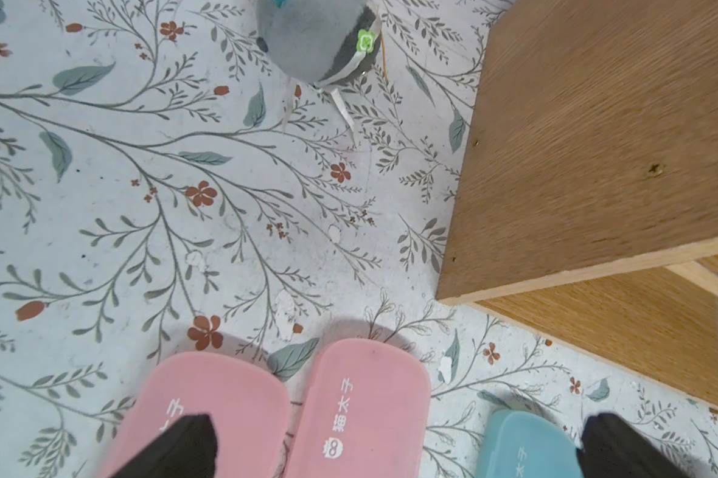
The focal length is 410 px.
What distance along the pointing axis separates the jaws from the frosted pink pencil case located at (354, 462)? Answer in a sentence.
Ignoring sideways offset, the frosted pink pencil case located at (354, 462) is ahead of the fingertips along the gripper's pointing direction by 7.5 cm.
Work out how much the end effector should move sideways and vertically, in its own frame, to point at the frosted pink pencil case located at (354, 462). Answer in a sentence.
Aligning the claw with the frosted pink pencil case located at (354, 462) in the end effector's frame takes 3.0 cm to the left and 12.8 cm down.
